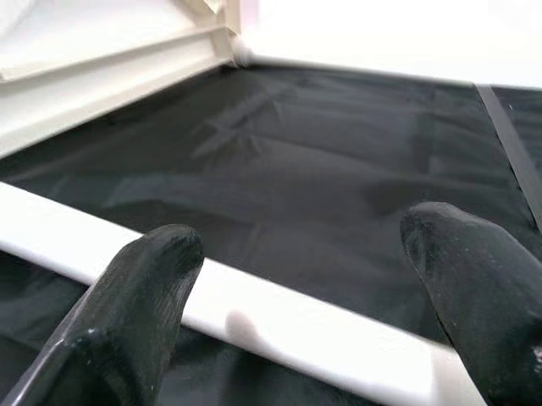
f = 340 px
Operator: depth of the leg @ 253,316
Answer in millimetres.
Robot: 140 mm
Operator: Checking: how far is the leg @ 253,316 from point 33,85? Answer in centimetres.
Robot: 29.6 cm
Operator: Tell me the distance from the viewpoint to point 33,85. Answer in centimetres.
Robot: 29.9 cm
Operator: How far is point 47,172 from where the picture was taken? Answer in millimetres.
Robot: 257 mm
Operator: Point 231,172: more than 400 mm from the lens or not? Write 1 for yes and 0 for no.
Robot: 0
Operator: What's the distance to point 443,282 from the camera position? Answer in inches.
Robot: 3.1 in
